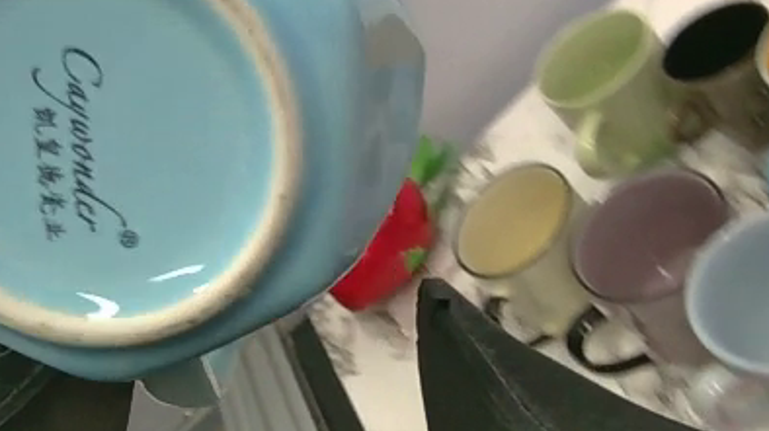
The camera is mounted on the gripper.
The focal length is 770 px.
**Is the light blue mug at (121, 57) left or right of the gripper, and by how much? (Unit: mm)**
Just about 13 mm left.

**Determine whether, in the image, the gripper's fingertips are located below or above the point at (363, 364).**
The gripper's fingertips appear above the point at (363, 364) in the image.

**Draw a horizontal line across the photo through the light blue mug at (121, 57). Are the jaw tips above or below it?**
In the photo, the jaw tips are below the light blue mug at (121, 57).

